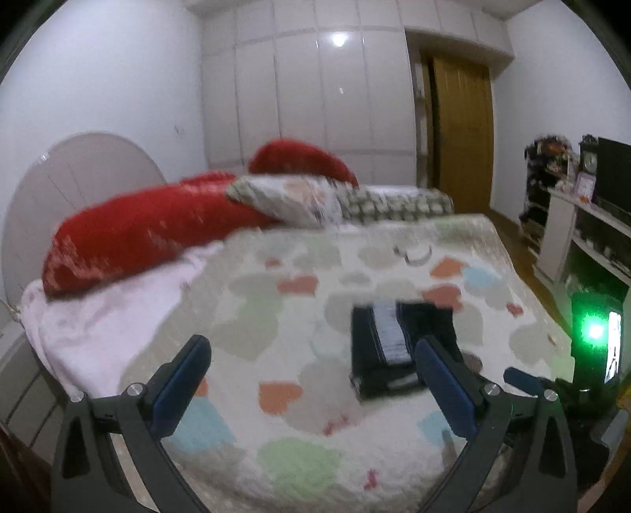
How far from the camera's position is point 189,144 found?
6.275 feet

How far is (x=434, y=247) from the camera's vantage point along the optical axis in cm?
62.3

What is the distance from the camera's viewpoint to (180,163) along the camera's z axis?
1831 millimetres

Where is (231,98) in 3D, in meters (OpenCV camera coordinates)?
(-0.823, -1.679, 1.906)

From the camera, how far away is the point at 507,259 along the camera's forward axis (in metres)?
0.510

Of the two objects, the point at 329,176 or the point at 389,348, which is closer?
the point at 389,348

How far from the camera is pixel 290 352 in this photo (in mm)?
355

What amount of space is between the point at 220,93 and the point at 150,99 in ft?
2.729

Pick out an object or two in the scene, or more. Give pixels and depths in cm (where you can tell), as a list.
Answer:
- round white headboard [78, 186]
- wooden door [461, 133]: 216.1 cm
- green light [595, 339]

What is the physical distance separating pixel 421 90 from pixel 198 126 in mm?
2513

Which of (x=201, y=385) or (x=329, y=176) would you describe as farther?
(x=329, y=176)

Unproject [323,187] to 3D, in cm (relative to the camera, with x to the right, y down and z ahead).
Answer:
(4.4, -32.5, 97.0)

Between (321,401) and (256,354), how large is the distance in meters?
0.132

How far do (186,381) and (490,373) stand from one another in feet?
1.231

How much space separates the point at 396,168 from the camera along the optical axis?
206.0cm

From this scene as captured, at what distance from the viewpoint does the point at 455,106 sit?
201.0 cm

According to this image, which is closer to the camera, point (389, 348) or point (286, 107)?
point (389, 348)

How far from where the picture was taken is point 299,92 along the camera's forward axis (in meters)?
1.833
